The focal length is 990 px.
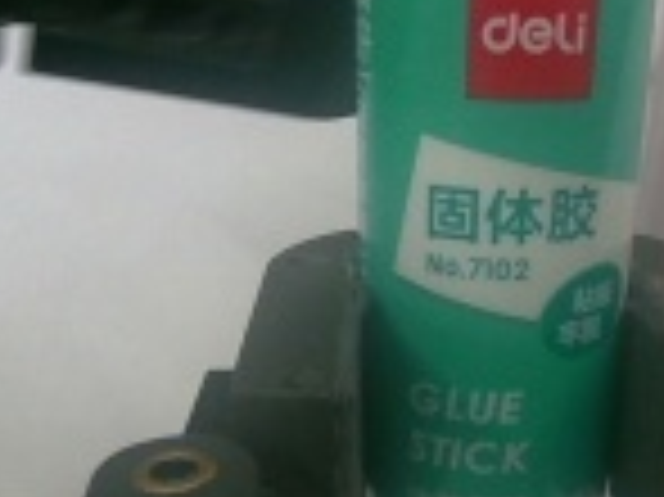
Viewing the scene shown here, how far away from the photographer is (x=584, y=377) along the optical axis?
7.8cm

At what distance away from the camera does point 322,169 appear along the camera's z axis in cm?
25.9

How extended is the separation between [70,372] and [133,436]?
2.4 centimetres

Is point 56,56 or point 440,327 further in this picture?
point 56,56

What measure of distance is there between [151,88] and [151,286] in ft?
0.450

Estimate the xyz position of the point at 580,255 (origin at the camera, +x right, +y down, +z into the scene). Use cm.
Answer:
(1.9, 0.1, 7.5)

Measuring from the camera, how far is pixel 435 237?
75 mm

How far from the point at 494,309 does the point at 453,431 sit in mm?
12

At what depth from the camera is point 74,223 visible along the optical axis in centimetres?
25.7

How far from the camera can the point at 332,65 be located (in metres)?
0.108

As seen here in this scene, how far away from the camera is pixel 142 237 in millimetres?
250

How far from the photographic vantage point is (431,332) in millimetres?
77

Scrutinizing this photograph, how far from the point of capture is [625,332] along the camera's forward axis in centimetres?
8.1

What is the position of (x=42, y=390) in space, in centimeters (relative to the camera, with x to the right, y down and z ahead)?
(-6.4, 3.2, 22.2)

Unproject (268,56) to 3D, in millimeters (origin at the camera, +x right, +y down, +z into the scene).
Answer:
(-6, -20, 106)

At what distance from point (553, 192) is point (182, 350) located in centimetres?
16.2

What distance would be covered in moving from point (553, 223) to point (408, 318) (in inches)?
0.54

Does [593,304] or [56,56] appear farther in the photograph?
[56,56]

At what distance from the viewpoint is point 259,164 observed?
0.263 metres
